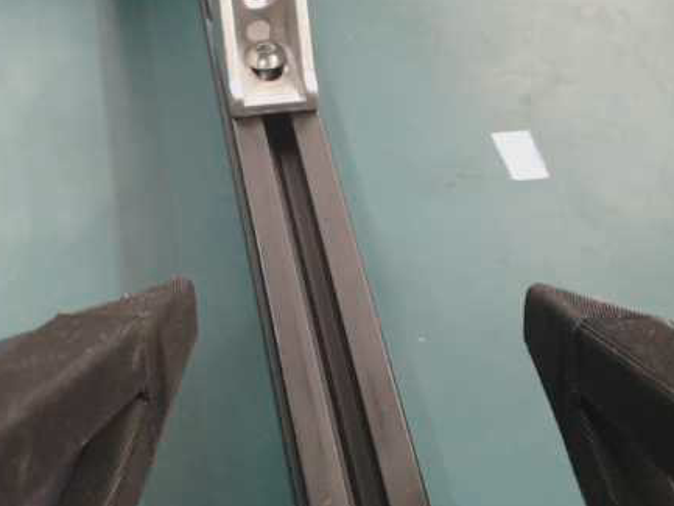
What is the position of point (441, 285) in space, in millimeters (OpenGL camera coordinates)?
(24, -8, -232)

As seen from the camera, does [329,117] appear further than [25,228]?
Yes

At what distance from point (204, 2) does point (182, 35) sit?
0.043 m

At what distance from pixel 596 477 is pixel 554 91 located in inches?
6.47

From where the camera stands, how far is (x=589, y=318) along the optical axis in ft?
0.458

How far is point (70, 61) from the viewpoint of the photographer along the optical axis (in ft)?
0.884

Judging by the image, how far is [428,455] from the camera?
0.669 feet

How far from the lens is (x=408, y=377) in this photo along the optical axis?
215mm

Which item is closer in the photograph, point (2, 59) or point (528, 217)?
point (528, 217)

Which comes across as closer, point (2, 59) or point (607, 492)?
point (607, 492)

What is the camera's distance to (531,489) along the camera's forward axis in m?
0.200

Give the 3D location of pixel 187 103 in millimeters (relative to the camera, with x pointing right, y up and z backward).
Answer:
(-39, 39, -262)

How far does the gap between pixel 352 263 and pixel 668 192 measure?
4.43 inches

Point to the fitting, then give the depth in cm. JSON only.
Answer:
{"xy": [266, 22], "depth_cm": 21.5}

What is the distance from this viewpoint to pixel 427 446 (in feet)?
0.673

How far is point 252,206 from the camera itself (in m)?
0.192

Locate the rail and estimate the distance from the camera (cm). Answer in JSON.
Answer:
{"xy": [333, 363], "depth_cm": 17.1}

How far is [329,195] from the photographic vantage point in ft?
0.640

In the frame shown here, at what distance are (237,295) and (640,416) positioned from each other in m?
0.120
